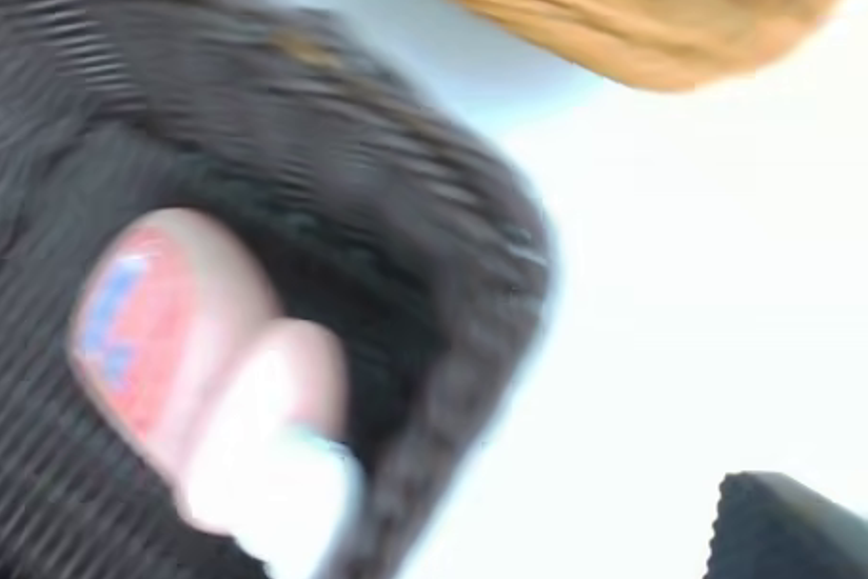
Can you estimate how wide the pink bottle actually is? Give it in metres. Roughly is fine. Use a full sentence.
The width across the pink bottle works out to 0.05 m.

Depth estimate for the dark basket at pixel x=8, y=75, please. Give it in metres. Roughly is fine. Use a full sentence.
The range from the camera to the dark basket at pixel x=8, y=75 is 0.33 m.

